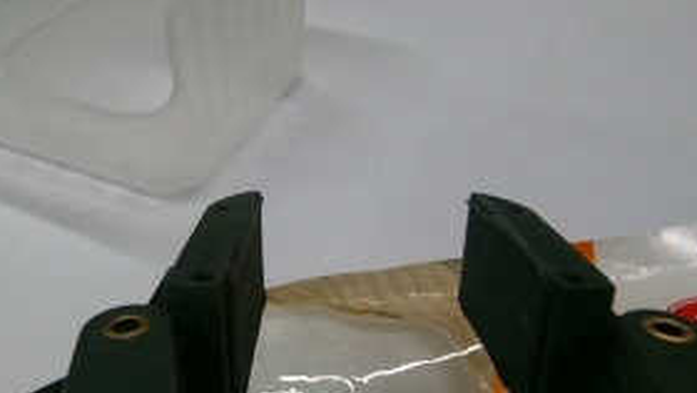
**Need the closer of the spot at pixel (568, 103) and the spot at pixel (93, 215) to the camera. Use a full sentence.**
Depth-wise, of the spot at pixel (568, 103) and the spot at pixel (93, 215), the nearer is the spot at pixel (93, 215).

**What's the front-to-back distance from the spot at pixel (591, 284) to the spot at pixel (603, 177), relative to the camera? Use a full sentence.**
From the viewpoint, the spot at pixel (603, 177) is farther than the spot at pixel (591, 284) by approximately 18cm.

**distance camera the spot at pixel (138, 100)
Use a full sentence.**
In camera coordinates, the spot at pixel (138, 100) has a depth of 30cm.

**how far away is the spot at pixel (690, 115) from the camera in this shot
Use a full sentence.**
Along the camera's viewing axis, the spot at pixel (690, 115) is 28cm out.

**How far off is the spot at pixel (334, 165) from whoever took this picture? Use a full sentence.**
The distance from the camera to the spot at pixel (334, 165) is 26cm.

**Based on this photo, what's the distance between the spot at pixel (568, 103) and the spot at pixel (690, 115)? Use a full sentence.**
Between the spot at pixel (568, 103) and the spot at pixel (690, 115), the distance is 6cm.

**Q: distance between the spot at pixel (591, 284) and the spot at pixel (334, 165)? Use a full sentence.**
The direct distance between the spot at pixel (591, 284) and the spot at pixel (334, 165) works out to 19cm.

**I'd like to know the distance between the spot at pixel (93, 215) and the spot at pixel (138, 100). Use a full sentence.**
The 3D distance between the spot at pixel (93, 215) and the spot at pixel (138, 100) comes to 9cm.

